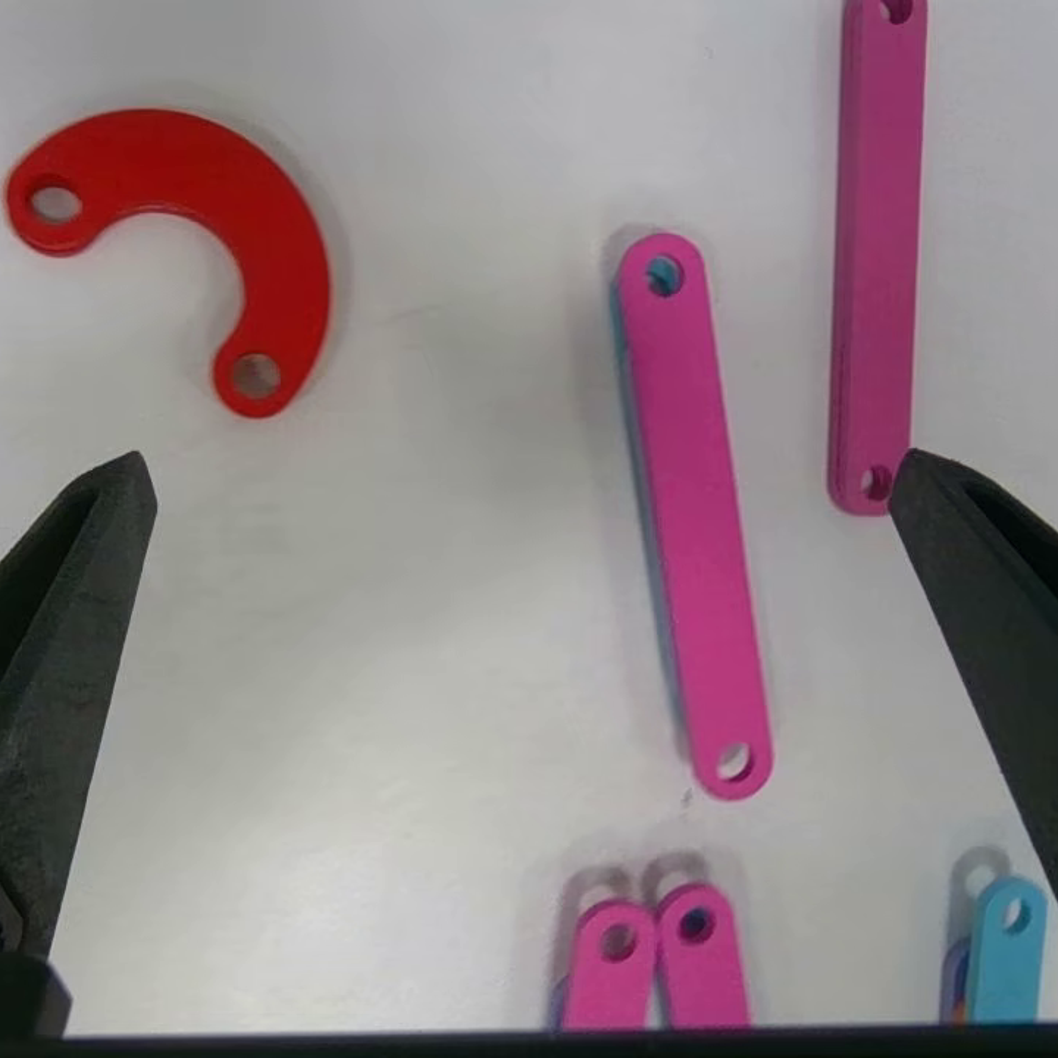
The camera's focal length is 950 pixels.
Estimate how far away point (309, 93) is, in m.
0.199
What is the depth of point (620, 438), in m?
0.220
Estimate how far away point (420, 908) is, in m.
0.217
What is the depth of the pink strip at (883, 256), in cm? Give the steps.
True size ≈ 2.0 cm
Edge pixels: (836, 255), (917, 258)
Size in the image = √((917 − 836)² + (258 − 255)²) = 81 px
Distance = focal length × true size ÷ size in the image = 950 × 2.0 ÷ 81 = 23.5 cm
